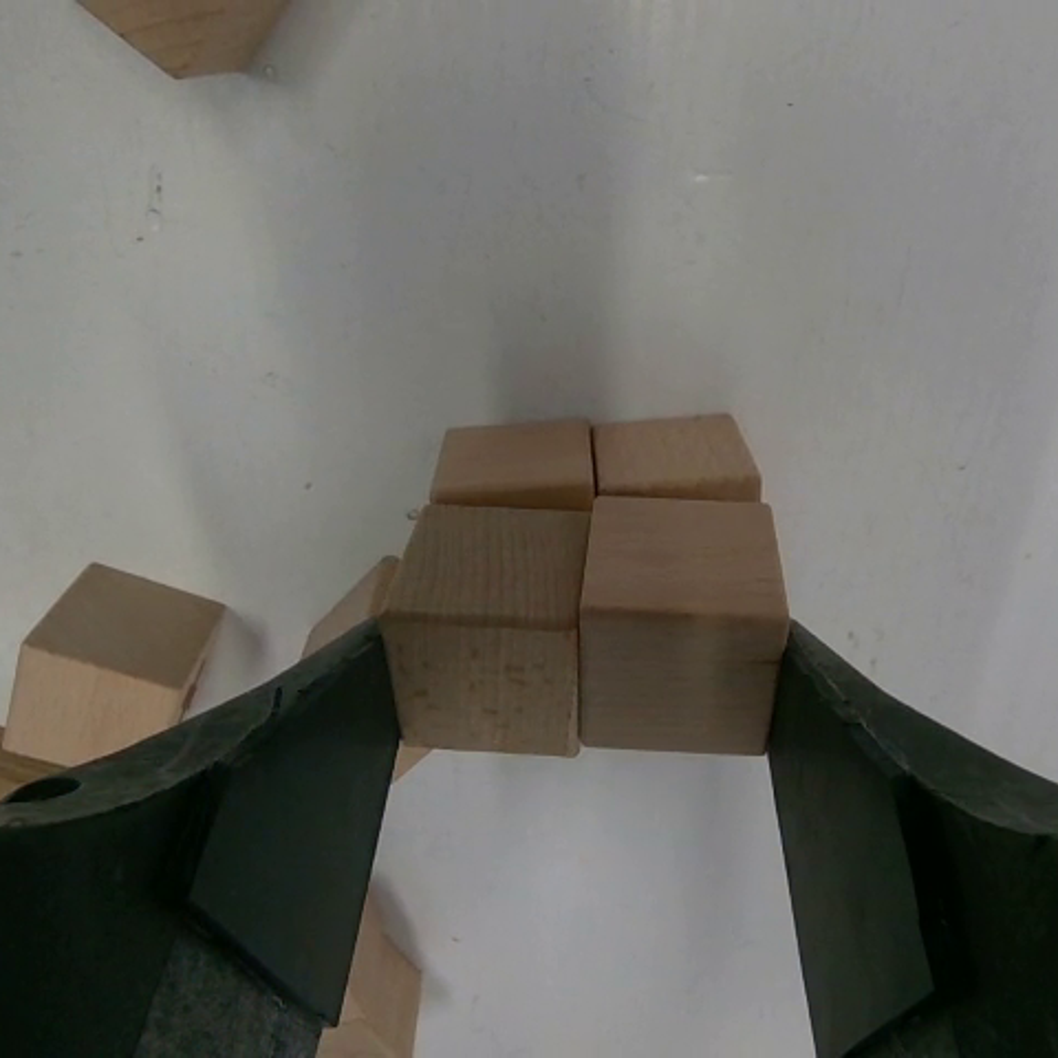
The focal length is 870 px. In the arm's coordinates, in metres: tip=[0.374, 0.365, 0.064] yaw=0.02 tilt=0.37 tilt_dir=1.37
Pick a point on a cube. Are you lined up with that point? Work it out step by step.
Cube: pixel (682, 585)
Spot straight below the gripper: (584, 632)
Error right in the image ≈ 0.014 m
Error up in the image ≈ 0.018 m
Image right, in the arm's axes = (cos(yaw), sin(yaw)) = (cos(0.02), sin(0.02)) = (1.000, 0.020)
Image up, in the arm's axes = (-sin(yaw), cos(yaw)) = (-0.020, 1.000)
Move = error right * image right + error up * image up = 0.014 * (1.000, 0.020) + 0.018 * (-0.020, 1.000) = (0.014, 0.018) m
Target = tip + move = (0.374, 0.365) + (0.014, 0.018) = (0.388, 0.383) m
Distance to move = sqrt(0.014^2 + 0.018^2) = 0.023 m
Lined up (within 0.02 m)? 0.023 >= 0.02, so no
